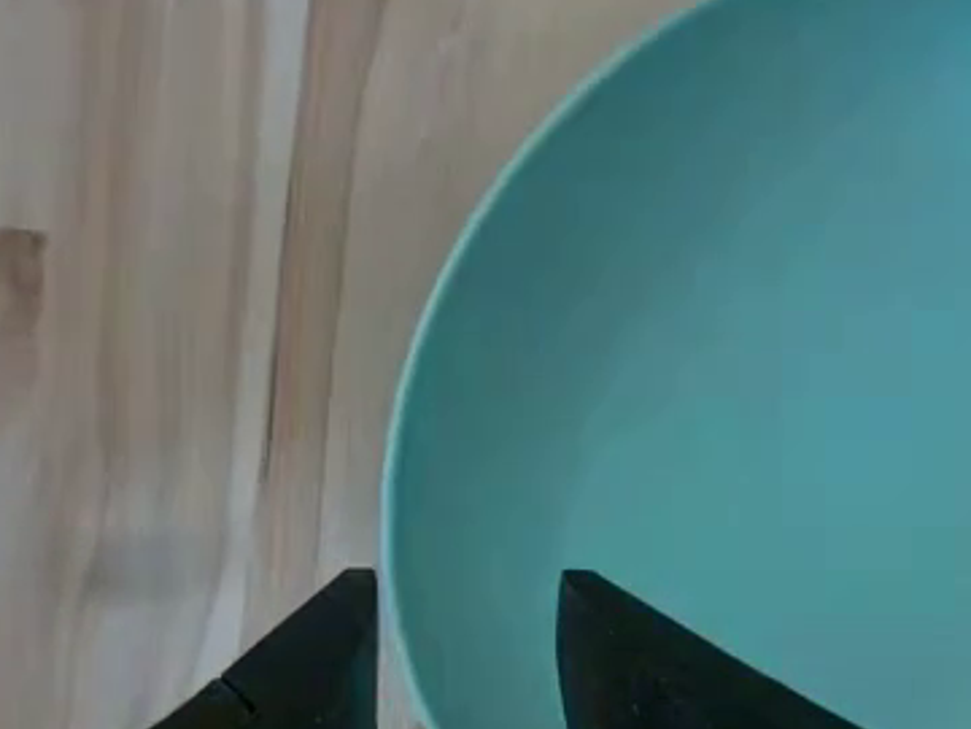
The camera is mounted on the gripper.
How far sideways must you move the gripper to be aligned with the mint green plate at (834, 365)?
Answer: Roughly 0.086 meters right.
wrist cam: the mint green plate at (834, 365) above or below the jaws' center line, how far
Answer: Around 0.009 meters up, I think.
How far does the hand need to go straight ahead to be even with the mint green plate at (834, 365)?
Answer: Looks like 0.092 meters.
